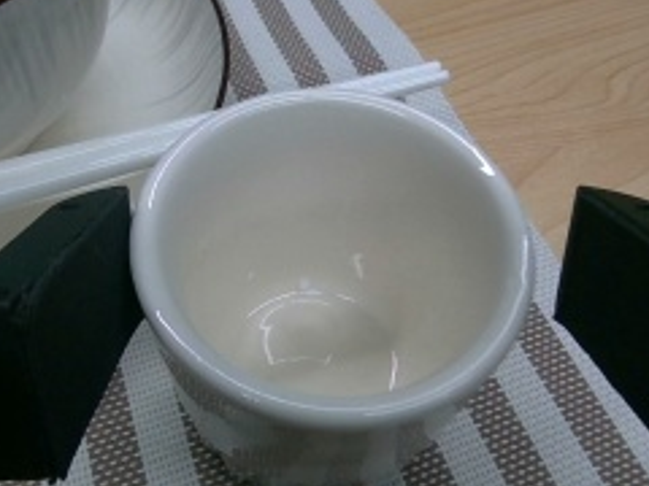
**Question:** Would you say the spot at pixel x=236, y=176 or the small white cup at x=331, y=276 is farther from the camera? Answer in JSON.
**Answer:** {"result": "small white cup at x=331, y=276"}

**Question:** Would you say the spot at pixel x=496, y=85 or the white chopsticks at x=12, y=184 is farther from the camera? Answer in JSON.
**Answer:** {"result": "spot at pixel x=496, y=85"}

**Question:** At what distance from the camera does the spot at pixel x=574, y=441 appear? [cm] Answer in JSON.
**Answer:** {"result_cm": 14.7}

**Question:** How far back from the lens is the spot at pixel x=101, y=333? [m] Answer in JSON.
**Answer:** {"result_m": 0.087}

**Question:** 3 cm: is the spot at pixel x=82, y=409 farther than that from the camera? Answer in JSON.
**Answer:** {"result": true}

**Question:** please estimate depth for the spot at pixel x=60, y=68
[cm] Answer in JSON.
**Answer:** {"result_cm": 13.5}

